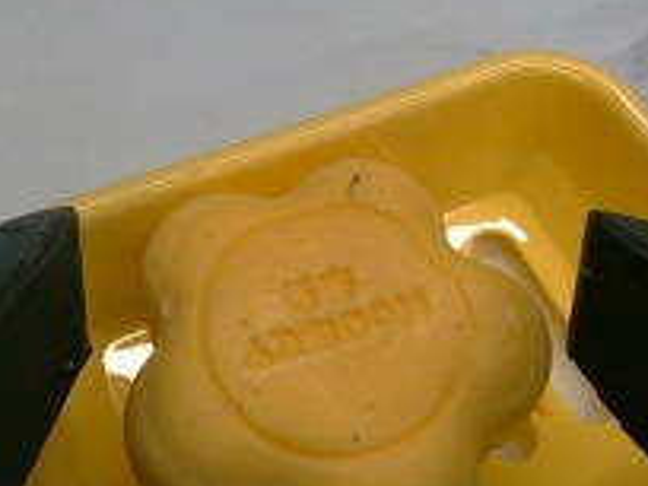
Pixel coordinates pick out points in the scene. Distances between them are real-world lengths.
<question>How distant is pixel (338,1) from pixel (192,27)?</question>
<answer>0.042 meters</answer>
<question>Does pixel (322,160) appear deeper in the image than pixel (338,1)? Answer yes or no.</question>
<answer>no</answer>
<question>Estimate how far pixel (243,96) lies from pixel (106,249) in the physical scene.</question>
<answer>0.070 meters</answer>
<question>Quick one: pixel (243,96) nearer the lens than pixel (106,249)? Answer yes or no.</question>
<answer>no</answer>
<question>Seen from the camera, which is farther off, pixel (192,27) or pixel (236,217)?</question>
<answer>pixel (192,27)</answer>
